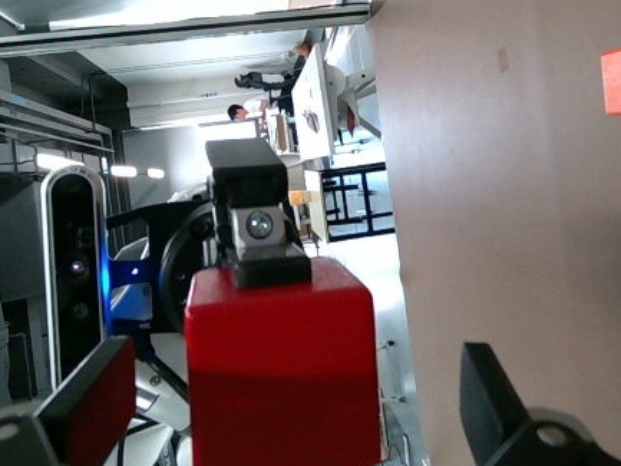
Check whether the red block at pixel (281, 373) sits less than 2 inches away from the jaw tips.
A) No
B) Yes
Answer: B
